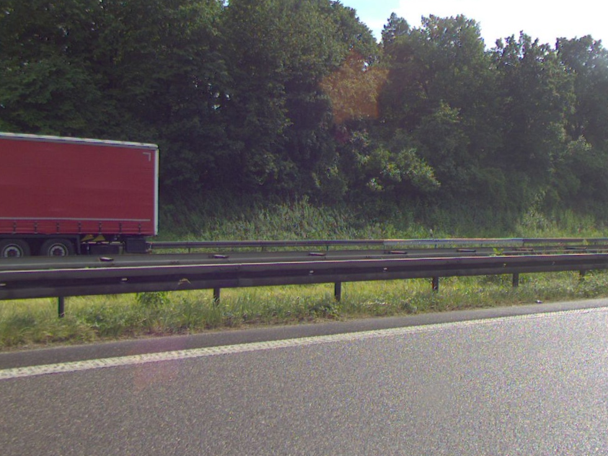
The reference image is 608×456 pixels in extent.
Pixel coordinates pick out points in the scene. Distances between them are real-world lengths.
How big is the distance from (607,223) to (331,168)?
26.6m

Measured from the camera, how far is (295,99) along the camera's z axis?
41665 millimetres

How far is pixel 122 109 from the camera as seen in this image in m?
34.6

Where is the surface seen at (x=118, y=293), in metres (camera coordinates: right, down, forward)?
(-2.68, 0.90, 8.73)

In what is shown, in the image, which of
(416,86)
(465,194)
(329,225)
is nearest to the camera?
(329,225)

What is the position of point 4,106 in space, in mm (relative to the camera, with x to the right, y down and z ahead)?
(-15518, -6058, 30905)

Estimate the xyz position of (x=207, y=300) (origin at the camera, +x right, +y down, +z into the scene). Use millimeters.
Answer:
(-1242, 902, 7870)

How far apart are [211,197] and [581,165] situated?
3795 centimetres

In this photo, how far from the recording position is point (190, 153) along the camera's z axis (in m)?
20.9

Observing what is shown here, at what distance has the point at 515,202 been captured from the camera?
52.0 m

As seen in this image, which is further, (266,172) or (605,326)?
(266,172)

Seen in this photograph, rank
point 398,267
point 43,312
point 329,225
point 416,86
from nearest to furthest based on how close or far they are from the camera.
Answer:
point 43,312 → point 398,267 → point 329,225 → point 416,86

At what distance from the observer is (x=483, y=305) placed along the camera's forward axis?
9196 millimetres

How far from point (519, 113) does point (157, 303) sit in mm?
53691

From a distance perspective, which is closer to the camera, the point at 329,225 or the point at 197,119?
the point at 197,119

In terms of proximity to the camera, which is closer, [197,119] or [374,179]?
[197,119]

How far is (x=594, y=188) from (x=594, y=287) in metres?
53.7

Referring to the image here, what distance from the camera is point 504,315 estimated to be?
8.61 metres

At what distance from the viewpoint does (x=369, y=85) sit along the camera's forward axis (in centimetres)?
4536

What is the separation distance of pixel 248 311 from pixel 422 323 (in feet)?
7.12

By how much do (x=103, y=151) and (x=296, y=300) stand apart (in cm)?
1332

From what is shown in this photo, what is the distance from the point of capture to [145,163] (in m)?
20.3

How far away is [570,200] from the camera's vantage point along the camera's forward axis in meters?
57.2
